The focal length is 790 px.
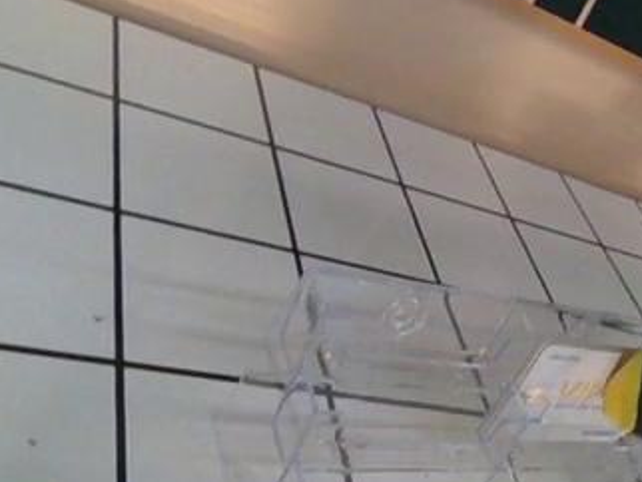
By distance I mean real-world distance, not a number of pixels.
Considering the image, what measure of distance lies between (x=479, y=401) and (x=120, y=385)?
19.6cm

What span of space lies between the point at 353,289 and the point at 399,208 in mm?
108

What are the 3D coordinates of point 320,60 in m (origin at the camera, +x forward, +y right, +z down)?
(0.641, 0.001, -0.140)

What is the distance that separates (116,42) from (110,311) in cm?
23.7

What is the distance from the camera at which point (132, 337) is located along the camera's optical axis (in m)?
0.352

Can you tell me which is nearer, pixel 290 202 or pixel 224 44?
pixel 290 202

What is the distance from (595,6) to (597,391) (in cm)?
42.6

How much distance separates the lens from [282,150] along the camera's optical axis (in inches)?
20.67

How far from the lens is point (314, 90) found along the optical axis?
1.992 ft

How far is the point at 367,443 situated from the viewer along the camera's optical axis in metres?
0.365

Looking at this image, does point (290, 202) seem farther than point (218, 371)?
Yes

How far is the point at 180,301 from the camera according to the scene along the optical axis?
0.382 metres

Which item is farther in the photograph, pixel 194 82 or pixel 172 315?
pixel 194 82

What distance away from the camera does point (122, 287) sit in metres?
0.372

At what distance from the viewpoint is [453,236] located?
0.544 metres

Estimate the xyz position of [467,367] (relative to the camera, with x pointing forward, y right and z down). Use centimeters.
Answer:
(44.1, 8.4, 7.2)

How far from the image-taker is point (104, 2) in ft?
1.850

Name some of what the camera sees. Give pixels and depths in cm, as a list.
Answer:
- top card (565, 379): 32.6 cm
